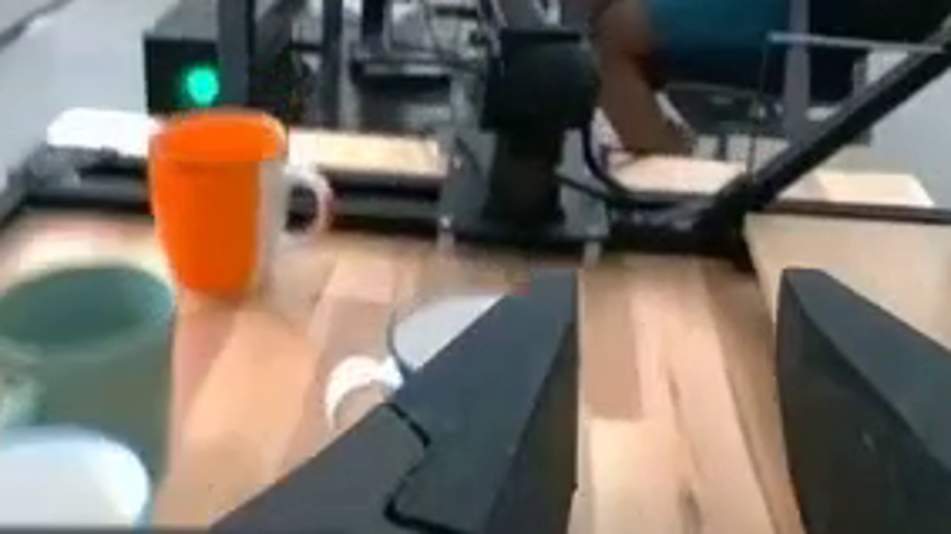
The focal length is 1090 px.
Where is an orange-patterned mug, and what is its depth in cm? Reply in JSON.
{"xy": [223, 172], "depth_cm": 67.5}
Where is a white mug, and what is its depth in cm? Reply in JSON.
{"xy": [58, 475], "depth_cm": 40.2}
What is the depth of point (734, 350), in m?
0.710
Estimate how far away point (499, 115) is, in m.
0.767
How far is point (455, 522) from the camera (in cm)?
6.0
